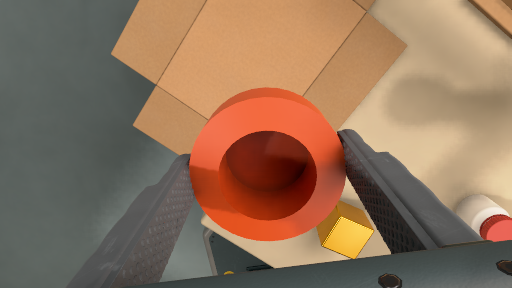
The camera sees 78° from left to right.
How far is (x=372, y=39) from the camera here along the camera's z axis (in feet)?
1.709

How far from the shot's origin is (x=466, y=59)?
1.757 ft

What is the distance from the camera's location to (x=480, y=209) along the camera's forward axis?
571mm

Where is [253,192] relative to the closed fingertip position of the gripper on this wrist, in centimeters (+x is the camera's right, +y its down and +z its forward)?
(-0.9, 2.5, 1.9)

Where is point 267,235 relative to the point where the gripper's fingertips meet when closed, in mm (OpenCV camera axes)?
(1, 49, -5)

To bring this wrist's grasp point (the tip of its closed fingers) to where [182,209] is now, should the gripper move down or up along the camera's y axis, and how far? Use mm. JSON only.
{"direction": "down", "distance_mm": 26}

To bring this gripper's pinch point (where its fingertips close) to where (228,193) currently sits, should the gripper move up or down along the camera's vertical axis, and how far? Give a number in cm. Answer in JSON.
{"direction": "down", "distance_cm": 2.2}

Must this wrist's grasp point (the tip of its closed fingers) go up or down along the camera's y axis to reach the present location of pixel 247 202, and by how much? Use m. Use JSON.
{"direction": "down", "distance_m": 0.029}

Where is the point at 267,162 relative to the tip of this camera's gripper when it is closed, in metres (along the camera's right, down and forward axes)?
(0.001, 0.003, 0.016)

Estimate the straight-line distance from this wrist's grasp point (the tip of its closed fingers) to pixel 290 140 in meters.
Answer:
0.023

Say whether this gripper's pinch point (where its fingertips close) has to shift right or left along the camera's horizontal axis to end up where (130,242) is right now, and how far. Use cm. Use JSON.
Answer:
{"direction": "left", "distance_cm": 5.4}

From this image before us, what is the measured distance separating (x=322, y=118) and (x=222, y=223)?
90mm

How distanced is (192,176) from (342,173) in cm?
9.0

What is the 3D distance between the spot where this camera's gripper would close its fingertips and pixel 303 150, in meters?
0.029

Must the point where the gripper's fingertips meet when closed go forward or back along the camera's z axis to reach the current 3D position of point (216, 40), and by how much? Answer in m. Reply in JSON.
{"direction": "forward", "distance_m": 0.320}

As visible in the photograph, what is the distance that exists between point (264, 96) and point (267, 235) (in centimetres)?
8.9

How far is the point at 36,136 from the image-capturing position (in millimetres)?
1389

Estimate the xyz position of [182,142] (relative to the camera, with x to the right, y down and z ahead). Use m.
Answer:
(-0.136, -0.003, 0.587)

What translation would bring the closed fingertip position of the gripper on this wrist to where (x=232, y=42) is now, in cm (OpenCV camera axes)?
(-4.6, -17.9, 32.0)

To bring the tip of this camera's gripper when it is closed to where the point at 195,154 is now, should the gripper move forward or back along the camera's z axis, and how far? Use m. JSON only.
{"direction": "back", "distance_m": 0.022}
